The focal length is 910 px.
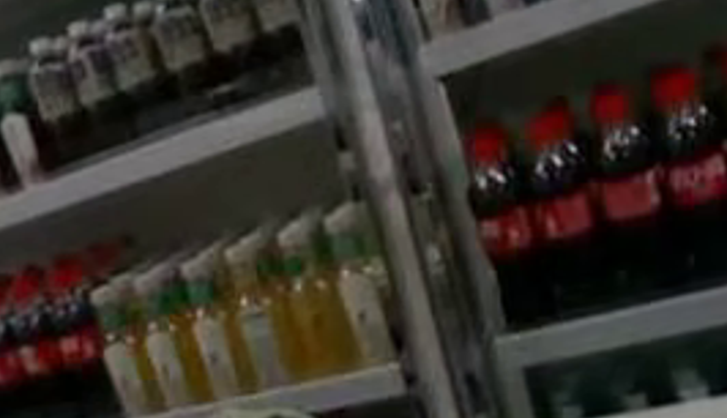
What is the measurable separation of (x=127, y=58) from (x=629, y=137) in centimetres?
65.0

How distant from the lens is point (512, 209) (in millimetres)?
1084

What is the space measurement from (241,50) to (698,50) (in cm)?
61.9

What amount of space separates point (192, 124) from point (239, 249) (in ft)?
0.58

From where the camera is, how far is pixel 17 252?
1.61m

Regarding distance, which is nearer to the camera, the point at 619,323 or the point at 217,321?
the point at 619,323

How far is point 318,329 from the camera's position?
116.4cm

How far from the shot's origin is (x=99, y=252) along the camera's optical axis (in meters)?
1.39

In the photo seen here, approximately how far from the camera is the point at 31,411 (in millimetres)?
1295

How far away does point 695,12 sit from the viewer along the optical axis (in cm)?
130.6

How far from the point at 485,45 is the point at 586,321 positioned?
330mm

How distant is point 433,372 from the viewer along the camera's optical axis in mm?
1028

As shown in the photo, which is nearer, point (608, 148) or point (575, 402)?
point (608, 148)

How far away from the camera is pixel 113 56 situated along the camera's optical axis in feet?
4.03

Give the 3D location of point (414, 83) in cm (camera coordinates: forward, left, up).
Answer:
(112.4, -5.6, 15.0)

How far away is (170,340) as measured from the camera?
121.0 cm

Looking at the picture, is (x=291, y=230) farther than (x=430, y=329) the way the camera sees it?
Yes

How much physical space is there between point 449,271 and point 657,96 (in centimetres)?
29.8

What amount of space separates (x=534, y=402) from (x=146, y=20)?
0.73 meters

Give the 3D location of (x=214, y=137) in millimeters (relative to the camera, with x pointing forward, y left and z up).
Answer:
(1170, 196, 92)

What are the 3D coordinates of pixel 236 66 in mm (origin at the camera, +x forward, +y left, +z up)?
(1204, 172, 188)
